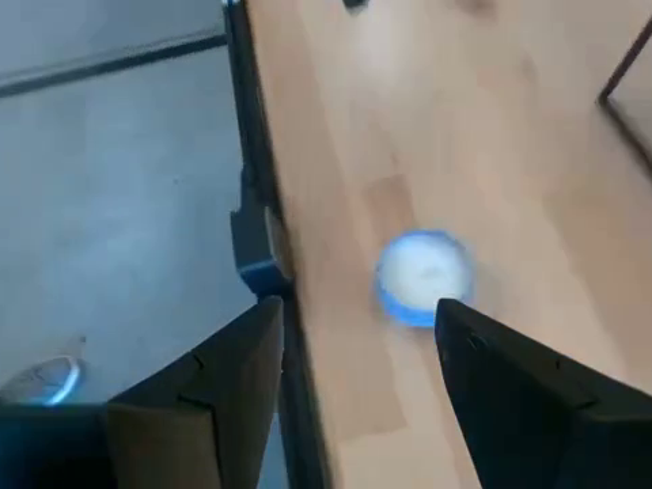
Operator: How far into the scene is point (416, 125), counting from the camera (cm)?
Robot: That's 37.1 cm.
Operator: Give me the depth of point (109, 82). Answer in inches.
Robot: Around 62.0 in.
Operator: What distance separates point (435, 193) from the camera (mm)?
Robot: 342 mm from the camera.
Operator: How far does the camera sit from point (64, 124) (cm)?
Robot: I'd estimate 150.9 cm.
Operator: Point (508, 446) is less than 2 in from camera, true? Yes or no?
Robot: No.
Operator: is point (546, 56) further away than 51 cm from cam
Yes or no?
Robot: No.
